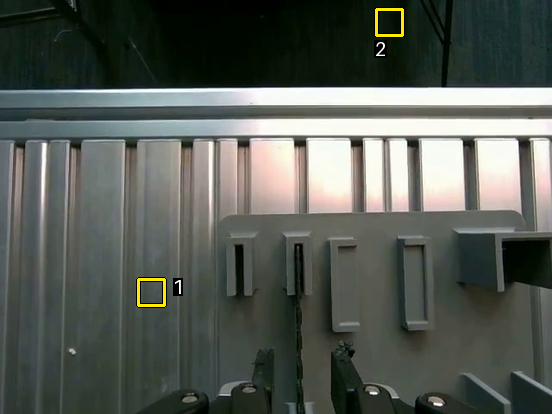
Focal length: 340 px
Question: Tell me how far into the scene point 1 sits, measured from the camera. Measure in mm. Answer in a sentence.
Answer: I'd estimate 232 mm.

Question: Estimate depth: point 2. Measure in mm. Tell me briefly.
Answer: Close to 1064 mm.

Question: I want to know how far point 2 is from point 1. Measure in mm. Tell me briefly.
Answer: 1145 mm or so.

